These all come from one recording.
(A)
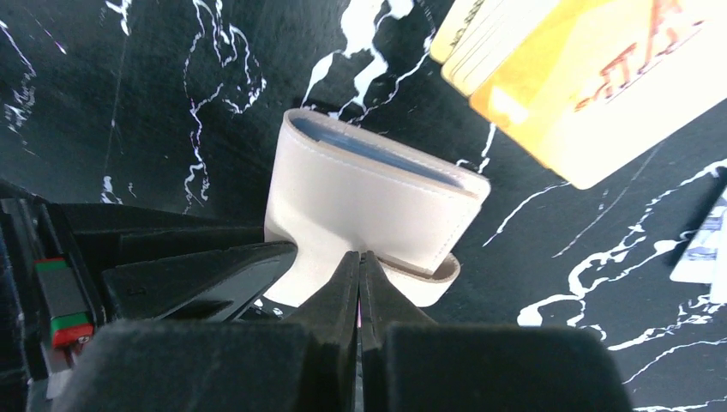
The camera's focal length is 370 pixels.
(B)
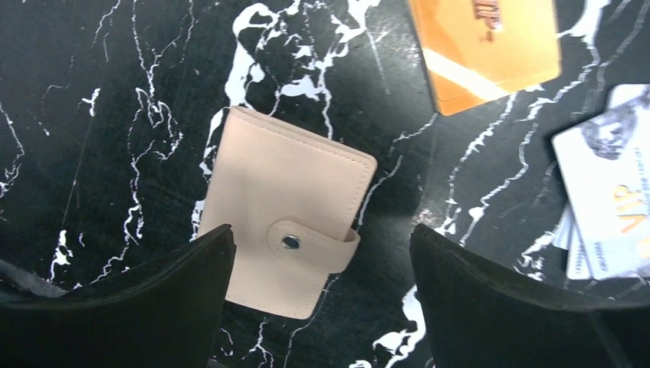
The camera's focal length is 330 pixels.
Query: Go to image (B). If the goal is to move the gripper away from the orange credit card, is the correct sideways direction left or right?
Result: left
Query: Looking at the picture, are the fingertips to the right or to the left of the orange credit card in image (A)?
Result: left
